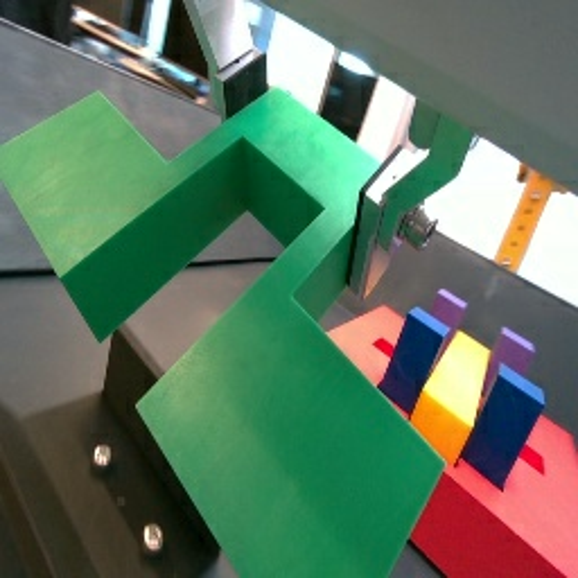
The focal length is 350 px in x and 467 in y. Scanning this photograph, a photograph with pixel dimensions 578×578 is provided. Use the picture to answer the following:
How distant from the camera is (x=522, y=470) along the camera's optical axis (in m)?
0.282

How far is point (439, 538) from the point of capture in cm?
24.4

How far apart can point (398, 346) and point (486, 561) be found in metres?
0.121

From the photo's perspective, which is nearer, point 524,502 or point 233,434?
point 233,434

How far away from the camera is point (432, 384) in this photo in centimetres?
26.7

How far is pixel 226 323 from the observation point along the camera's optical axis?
9.4cm

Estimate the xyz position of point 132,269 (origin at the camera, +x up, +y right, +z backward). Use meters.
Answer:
(0.005, -0.051, -0.119)

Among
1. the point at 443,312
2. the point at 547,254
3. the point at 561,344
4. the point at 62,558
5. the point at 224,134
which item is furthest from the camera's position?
the point at 547,254

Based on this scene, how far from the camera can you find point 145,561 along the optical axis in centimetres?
17.5

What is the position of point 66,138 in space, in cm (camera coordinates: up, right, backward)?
(4.1, -7.8, -12.6)

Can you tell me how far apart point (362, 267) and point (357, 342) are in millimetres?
251

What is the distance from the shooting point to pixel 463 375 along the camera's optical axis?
306 mm

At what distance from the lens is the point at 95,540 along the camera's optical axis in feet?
0.568

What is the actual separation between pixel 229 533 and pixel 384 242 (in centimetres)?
7.3

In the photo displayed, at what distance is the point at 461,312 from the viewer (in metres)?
0.380

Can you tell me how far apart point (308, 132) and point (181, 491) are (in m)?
0.163

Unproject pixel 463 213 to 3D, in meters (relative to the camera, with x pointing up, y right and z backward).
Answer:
(0.177, 0.568, -1.097)

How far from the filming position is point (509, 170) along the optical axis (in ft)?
3.476

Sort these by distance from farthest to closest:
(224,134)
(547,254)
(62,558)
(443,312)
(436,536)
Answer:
(547,254) > (443,312) > (436,536) > (62,558) > (224,134)

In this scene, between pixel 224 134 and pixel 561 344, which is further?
pixel 561 344

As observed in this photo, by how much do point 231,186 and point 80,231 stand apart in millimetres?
54

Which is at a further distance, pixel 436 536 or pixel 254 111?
pixel 436 536

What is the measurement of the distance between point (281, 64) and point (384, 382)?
2805 mm
